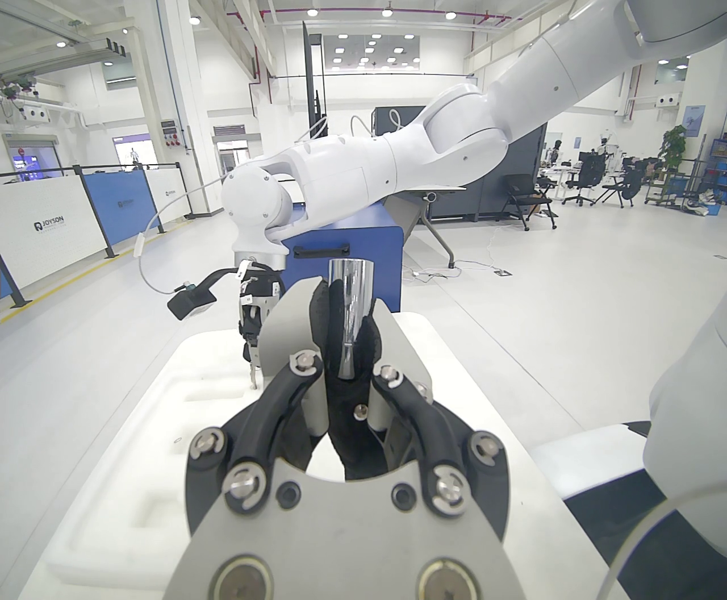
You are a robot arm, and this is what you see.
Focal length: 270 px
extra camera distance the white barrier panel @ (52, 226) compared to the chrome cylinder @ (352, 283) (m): 2.65
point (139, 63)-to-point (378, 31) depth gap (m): 1.58
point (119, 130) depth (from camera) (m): 4.76
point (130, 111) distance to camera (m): 4.66
